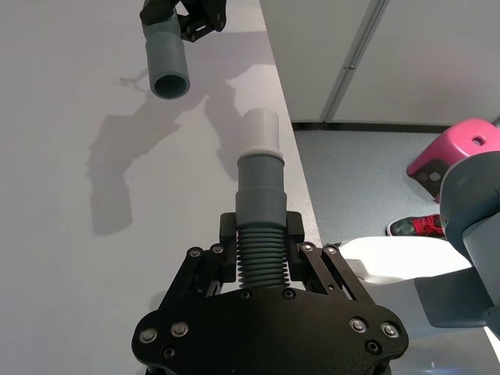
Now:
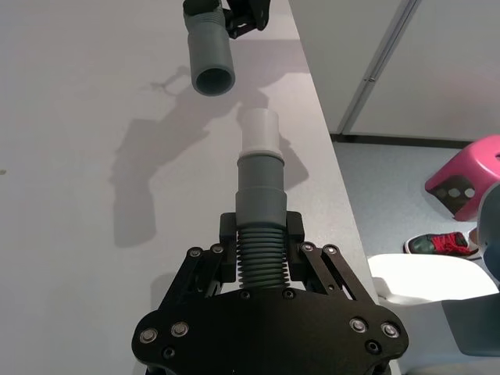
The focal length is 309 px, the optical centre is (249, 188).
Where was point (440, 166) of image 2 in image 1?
[421, 150]
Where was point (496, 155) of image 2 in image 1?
[473, 139]
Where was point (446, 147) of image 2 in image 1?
[427, 132]
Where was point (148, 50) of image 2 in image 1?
[116, 46]
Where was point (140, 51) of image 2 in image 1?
[108, 48]
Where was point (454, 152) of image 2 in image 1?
[434, 137]
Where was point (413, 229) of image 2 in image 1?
[395, 213]
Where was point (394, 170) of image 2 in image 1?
[377, 156]
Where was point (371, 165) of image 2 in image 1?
[354, 151]
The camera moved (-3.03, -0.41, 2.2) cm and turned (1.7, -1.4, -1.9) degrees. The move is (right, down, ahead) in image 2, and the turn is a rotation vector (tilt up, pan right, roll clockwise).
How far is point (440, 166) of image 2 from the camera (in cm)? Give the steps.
Match in image 1: (421, 150)
Lens distortion: small
Without the rotation = (421, 150) rotated by (-1.7, 1.4, 1.9) degrees = (432, 165)
Parallax in x = 432 - 440 = -8 px, too small to triangulate
Depth by eye: about 161.4 cm
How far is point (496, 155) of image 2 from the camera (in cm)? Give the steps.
Match in image 1: (473, 139)
Lens distortion: small
Without the rotation = (473, 139) rotated by (-1.7, 1.4, 1.9) degrees = (485, 155)
Parallax in x = 485 - 496 = -11 px
Pixels from centre = 485 - 249 = 236 px
Depth = (focal length * move right - pixels from centre * move ahead) / parallax = (309 * (-3.03) - 236 * 2.2) / (-11) = (-936.27 - 519.2) / (-11) = -1455.47 / (-11) = 132.3 cm
